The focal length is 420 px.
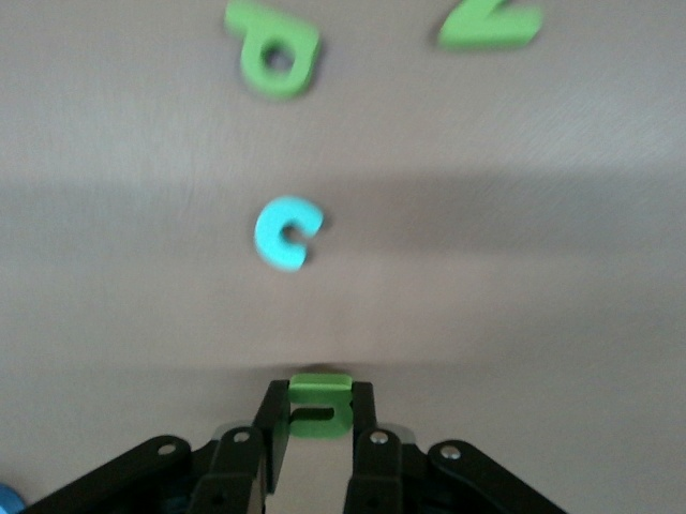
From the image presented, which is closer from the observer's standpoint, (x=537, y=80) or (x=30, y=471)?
(x=537, y=80)

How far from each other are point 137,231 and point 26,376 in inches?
3.09

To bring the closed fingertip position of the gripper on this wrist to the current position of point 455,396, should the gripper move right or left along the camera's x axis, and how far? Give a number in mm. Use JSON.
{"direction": "right", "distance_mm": 53}

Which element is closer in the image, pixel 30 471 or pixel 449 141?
pixel 449 141

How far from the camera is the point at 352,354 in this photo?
16.2 centimetres

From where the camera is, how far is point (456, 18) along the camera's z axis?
134mm

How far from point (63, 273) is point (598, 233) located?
200 mm

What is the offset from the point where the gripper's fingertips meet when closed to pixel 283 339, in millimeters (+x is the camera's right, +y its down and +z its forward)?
(-14, -32, -3)

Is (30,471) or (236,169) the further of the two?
(30,471)

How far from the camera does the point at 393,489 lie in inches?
3.59

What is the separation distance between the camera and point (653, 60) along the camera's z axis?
13.8cm

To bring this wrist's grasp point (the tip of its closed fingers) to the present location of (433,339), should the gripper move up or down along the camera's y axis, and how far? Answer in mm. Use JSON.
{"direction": "up", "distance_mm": 32}

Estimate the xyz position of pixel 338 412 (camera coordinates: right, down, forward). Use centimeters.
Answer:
(-0.3, 5.6, 15.3)

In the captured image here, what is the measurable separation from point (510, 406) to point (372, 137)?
4.64 inches

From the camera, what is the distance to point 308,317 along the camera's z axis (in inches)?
6.25

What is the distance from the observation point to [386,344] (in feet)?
0.527

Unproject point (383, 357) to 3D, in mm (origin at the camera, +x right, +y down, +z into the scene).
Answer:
(14, 37, 162)

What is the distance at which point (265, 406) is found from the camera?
0.144 metres

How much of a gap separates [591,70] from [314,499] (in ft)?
0.641

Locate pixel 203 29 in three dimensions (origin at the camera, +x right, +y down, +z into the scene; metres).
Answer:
(-0.048, -0.078, 0.138)

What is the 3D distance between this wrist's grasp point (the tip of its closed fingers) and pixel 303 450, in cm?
1.8

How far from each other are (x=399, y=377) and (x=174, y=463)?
3.41 inches

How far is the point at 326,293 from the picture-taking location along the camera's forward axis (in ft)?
0.514

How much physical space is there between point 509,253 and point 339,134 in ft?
0.247

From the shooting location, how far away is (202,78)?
141 millimetres
